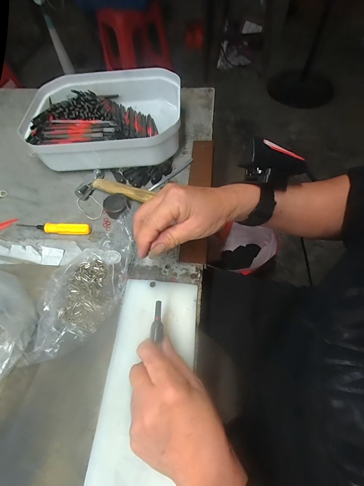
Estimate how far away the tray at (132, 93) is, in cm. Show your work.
Opposite edges: (19, 126), (180, 113)
True size: about 30.4 cm
Apparent size = sqrt((180 - 19)^2 + (126 - 113)^2) = 162 px
Focal length: about 240 px
Distance from the camera = focal length * true size / apparent size = 240 * 30.4 / 162 = 45.0 cm
